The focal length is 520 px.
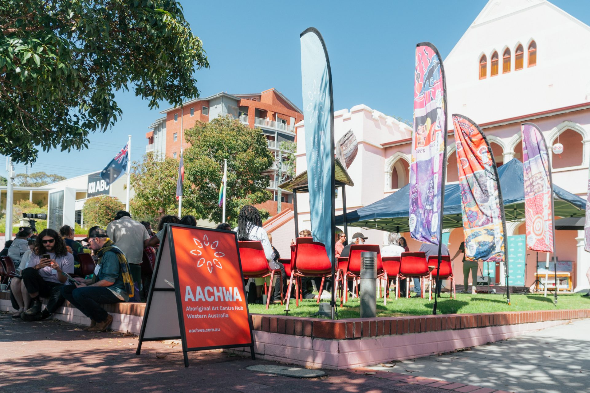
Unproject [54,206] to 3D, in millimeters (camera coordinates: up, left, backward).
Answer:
(-494, 11919, -25922)

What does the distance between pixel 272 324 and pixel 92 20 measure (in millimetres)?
5043

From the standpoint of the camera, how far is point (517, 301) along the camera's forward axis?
9602 mm

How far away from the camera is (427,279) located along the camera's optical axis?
11656 millimetres

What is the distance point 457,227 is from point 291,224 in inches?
755

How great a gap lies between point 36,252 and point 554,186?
12240 millimetres

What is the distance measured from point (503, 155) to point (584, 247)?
12302mm

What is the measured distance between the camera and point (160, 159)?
130ft

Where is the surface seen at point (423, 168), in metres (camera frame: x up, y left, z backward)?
(0.34, -1.57, -6.40)

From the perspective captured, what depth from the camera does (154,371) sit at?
4.27 meters

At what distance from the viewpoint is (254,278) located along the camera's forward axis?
23.7ft

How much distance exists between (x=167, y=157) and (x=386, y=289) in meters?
32.4

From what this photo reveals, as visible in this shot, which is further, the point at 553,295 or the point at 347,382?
the point at 553,295

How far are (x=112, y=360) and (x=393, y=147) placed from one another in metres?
23.5

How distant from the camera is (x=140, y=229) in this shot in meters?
7.73

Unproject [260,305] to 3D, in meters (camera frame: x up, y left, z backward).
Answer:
(-1.49, 0.48, -7.13)

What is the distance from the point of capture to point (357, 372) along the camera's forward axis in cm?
438

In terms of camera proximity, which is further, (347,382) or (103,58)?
(103,58)

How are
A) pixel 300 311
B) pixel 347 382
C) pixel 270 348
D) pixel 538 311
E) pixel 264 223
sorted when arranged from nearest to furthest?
pixel 347 382 < pixel 270 348 < pixel 300 311 < pixel 538 311 < pixel 264 223

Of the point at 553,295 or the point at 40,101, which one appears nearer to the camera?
the point at 40,101

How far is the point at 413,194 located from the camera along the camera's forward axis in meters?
6.66

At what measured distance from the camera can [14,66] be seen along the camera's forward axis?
6055 mm

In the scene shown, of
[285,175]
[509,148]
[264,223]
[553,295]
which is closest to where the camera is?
[553,295]
